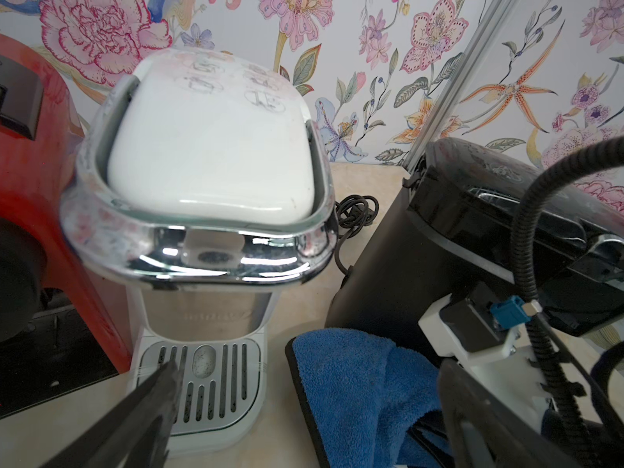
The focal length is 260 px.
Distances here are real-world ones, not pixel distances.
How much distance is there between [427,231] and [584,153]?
0.083 metres

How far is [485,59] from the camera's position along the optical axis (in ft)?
2.144

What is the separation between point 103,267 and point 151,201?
2.1 centimetres

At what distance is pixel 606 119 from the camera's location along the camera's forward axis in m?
0.491

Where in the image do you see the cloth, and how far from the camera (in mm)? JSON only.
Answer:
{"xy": [353, 380], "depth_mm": 216}

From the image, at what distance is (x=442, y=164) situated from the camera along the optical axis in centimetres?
16.8

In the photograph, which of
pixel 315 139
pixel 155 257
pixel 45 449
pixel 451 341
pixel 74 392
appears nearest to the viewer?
pixel 155 257

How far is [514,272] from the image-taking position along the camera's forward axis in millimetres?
148

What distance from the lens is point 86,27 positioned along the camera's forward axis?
362 mm

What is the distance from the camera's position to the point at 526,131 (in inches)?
23.48

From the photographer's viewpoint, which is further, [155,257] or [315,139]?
[315,139]

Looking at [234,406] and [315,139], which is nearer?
[315,139]

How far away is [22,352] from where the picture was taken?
0.223 meters

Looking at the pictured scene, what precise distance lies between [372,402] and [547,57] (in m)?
0.743

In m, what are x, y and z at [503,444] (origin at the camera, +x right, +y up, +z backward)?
(0.049, -0.050, -0.068)

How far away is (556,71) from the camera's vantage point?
544 mm

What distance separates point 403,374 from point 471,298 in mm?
93

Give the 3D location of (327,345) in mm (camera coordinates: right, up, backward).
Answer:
(14, -93, -236)
